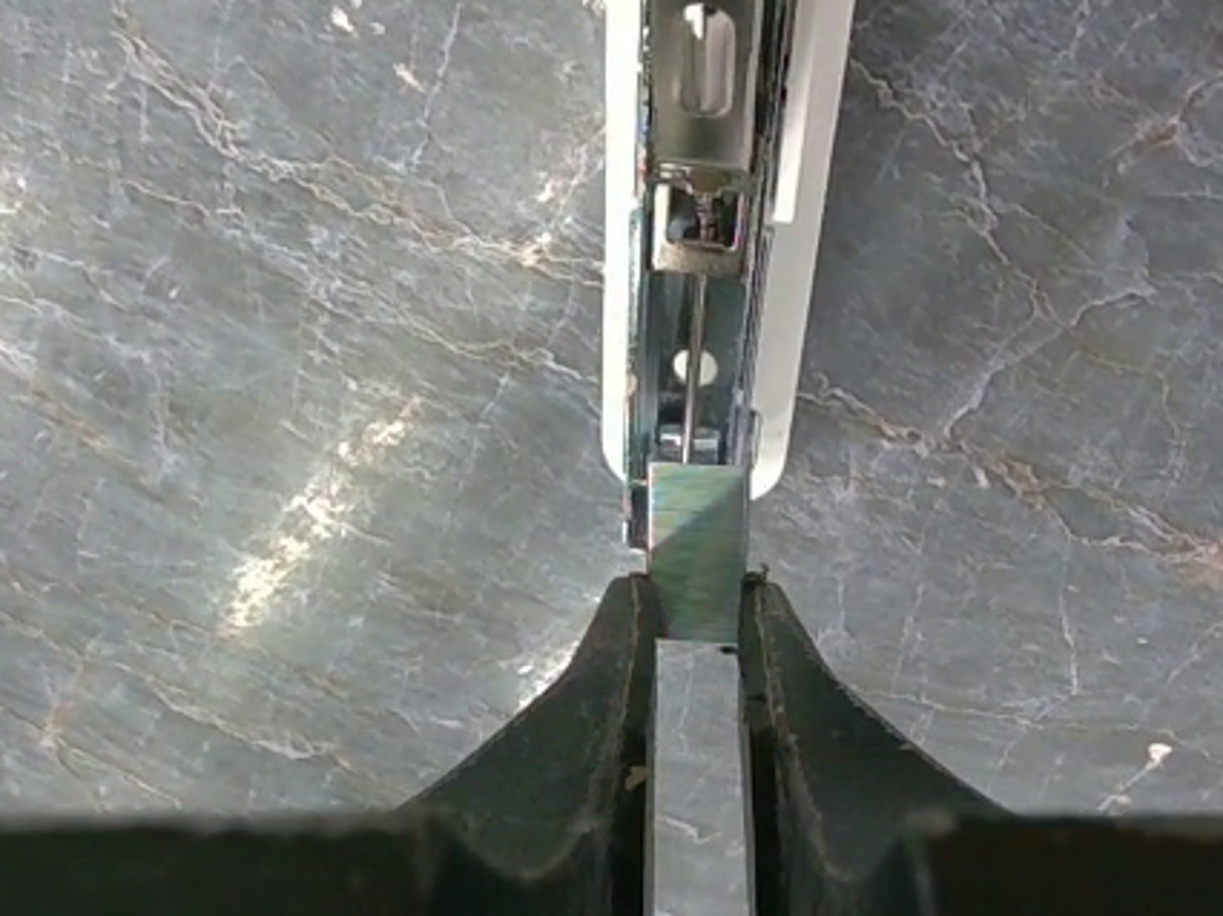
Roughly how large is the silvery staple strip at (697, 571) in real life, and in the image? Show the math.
Actual span: about 2.3 cm
Endpoints: (697, 466), (697, 641)
Apparent span = 641 - 466 = 175 px
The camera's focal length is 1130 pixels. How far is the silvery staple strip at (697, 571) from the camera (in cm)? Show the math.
Depth = focal length * actual span / apparent span = 1130 * 2.3 / 175 = 14.9 cm
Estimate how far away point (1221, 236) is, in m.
0.157
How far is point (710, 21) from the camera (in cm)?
10.7
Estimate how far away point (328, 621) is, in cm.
23.1
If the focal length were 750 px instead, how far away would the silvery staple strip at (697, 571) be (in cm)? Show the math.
Depth = focal length * actual span / apparent span = 750 * 2.3 / 175 = 9.9 cm
